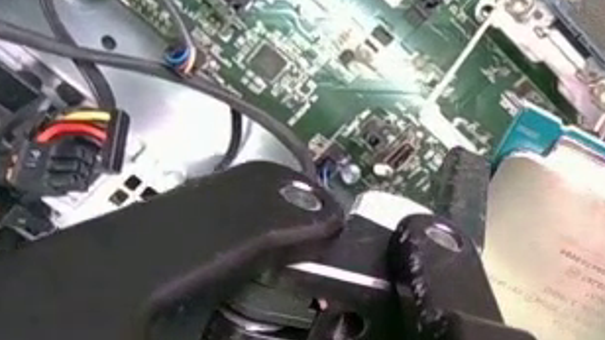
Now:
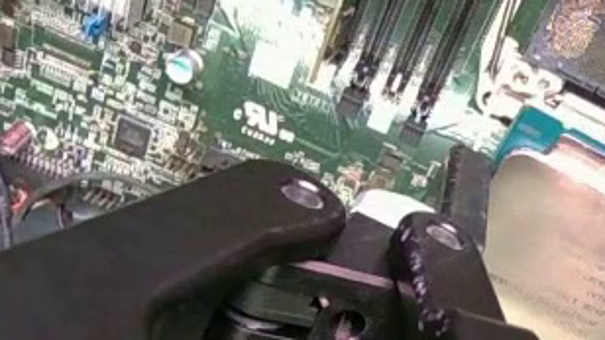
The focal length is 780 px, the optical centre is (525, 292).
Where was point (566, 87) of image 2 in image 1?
[555, 24]
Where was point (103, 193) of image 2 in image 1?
out of view
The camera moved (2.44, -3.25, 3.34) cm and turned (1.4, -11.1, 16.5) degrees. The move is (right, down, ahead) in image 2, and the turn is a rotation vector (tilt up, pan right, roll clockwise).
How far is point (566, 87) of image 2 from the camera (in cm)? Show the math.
Match in image 1: (555, 24)
Lens distortion: small
Corrected for the turn = (555, 24) rotated by (-1.4, 11.1, -16.5) degrees = (630, 21)
Parallax in y = 21 - 87 = -66 px
Pixels from centre = 21 - 292 = -271 px
Depth = (focal length * move down - pixels from centre * move ahead) / parallax = (780 * (-3.25) - (-271) * 3.34) / (-66) = (-2535 - (-905.14)) / (-66) = -1629.86 / (-66) = 24.7 cm
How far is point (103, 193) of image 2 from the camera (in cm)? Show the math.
Match in image 1: out of view, so can't triangulate
Depth by eye: about 27.3 cm
